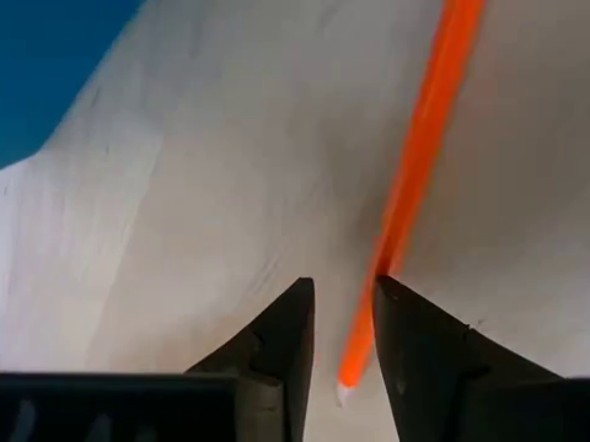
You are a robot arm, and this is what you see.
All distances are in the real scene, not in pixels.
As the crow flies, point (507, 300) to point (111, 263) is 14.1 cm.
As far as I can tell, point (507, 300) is 10.7 cm from the camera.
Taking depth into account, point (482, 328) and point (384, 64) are 7.8 cm apart.
